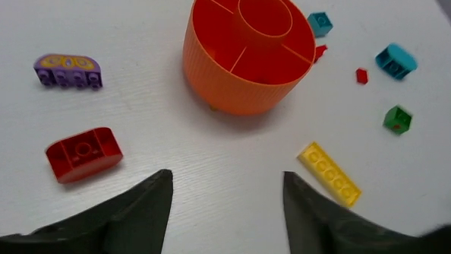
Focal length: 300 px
If the purple brick seen at [68, 71] were pushed sideways toward the image's middle, would it go left or right?
A) left
B) right
B)
Would cropping away the left half of the photo leave the purple brick seen at [68, 71] in it?
A) yes
B) no
B)
Starting at the middle of the photo, does the path to the red brick seen at [83, 153] head towards or away from the right border?
A) towards
B) away from
B)
Turned upside down, would this picture show the red brick seen at [83, 153] on the gripper's left?
A) no
B) yes
A)
